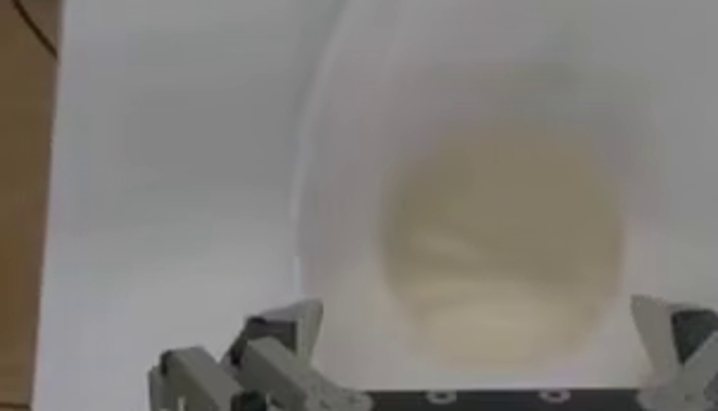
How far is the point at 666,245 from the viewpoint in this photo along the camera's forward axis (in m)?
0.267

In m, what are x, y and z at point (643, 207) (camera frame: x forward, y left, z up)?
(0.265, -0.099, -0.001)

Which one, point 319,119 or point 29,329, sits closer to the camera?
point 319,119

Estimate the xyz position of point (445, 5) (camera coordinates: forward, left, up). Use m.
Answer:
(0.251, -0.029, 0.065)

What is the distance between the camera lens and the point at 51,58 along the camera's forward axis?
0.984 m

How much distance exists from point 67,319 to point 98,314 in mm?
10

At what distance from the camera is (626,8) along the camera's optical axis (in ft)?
0.828

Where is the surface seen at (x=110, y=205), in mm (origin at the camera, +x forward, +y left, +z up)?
(270, 81, 1)

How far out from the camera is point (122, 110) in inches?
10.43

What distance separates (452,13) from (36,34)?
855 millimetres

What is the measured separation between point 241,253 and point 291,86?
5.8 centimetres

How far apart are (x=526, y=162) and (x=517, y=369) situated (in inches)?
2.86

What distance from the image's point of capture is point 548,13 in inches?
9.95

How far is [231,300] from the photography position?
0.897 feet

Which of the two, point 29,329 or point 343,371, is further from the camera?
point 29,329

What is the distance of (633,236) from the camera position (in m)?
0.267

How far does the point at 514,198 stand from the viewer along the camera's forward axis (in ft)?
0.868

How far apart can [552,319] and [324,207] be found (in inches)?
3.47

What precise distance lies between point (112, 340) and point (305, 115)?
10.0cm

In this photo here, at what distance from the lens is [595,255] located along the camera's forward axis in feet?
0.879
